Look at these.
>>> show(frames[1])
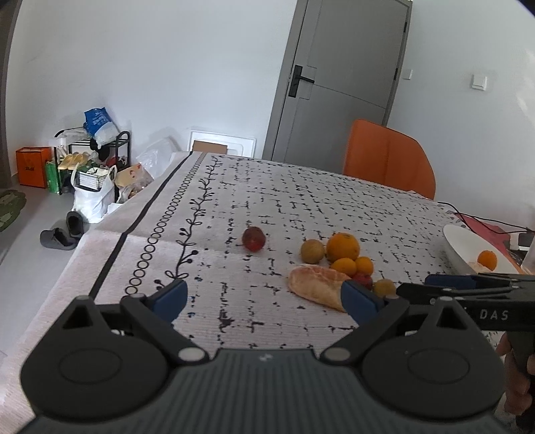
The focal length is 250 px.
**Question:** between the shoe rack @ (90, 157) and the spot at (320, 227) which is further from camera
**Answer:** the shoe rack @ (90, 157)

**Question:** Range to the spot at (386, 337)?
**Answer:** ~0.07 m

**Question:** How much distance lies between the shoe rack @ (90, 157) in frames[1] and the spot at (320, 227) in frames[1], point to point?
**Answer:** ~1.82 m

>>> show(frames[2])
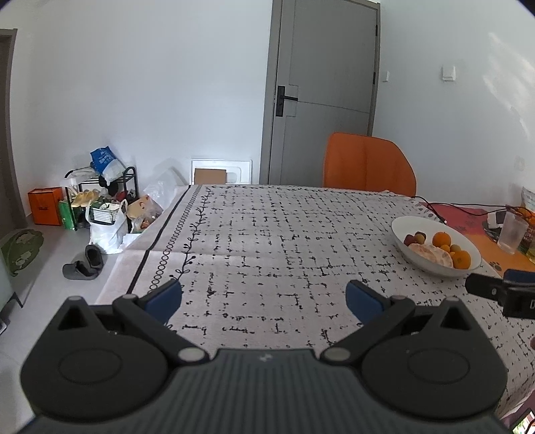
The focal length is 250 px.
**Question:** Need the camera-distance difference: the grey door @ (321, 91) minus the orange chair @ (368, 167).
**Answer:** ~0.66 m

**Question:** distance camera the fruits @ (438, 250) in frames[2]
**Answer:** ~0.38 m

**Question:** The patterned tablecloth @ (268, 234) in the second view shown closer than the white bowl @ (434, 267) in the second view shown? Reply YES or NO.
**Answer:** NO

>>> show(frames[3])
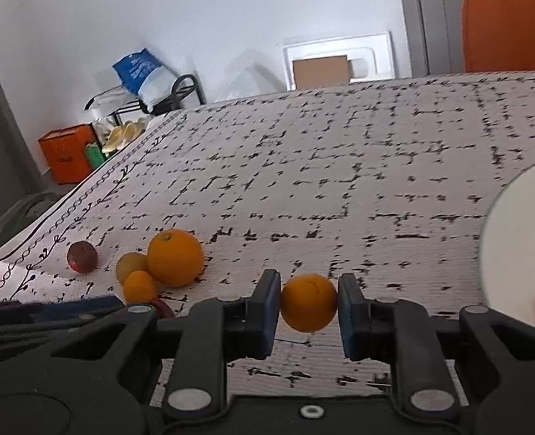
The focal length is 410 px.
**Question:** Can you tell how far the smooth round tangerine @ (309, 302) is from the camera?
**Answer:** ~0.12 m

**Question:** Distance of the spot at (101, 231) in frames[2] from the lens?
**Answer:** ~1.47 m

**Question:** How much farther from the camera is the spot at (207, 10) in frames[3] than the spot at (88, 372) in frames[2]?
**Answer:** 1.66 m

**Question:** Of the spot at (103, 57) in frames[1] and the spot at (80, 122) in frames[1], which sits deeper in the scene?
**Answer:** the spot at (80, 122) in frames[1]

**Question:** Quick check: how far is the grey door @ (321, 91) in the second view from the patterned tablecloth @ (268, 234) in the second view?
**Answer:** ~1.64 m

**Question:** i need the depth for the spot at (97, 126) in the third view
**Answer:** ~2.06 m

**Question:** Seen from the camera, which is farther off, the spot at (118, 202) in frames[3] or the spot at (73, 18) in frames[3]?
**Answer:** the spot at (73, 18) in frames[3]

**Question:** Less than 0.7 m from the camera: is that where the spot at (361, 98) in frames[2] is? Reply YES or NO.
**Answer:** NO

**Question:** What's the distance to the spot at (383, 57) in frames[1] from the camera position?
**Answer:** ~1.39 m

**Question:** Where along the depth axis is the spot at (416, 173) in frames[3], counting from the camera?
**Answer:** ~0.29 m

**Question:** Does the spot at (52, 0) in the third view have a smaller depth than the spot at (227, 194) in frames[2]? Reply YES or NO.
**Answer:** NO

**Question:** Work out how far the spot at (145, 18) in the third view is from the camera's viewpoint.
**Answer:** ~1.82 m

